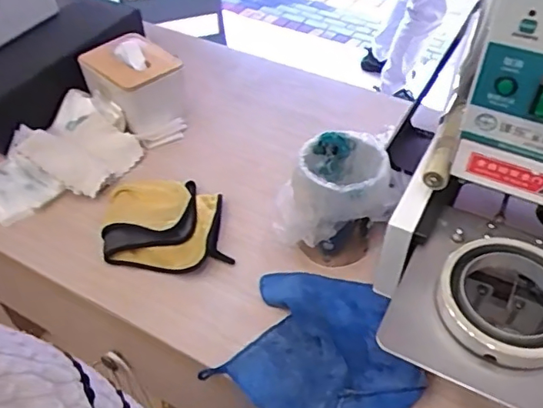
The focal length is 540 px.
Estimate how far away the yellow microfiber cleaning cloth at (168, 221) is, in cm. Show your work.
Endpoints: (103, 258), (233, 259)
True size: about 18.1 cm
Size in the image = sqrt((233 - 103)^2 + (259 - 258)^2) = 130 px
Distance from the camera = focal length * true size / size in the image = 540 * 18.1 / 130 = 75.2 cm
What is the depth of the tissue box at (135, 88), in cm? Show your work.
Endpoints: (114, 38), (156, 129)
True size: about 17.1 cm
Size in the image = sqrt((156 - 114)^2 + (129 - 38)^2) = 100 px
Distance from the camera = focal length * true size / size in the image = 540 * 17.1 / 100 = 92.3 cm
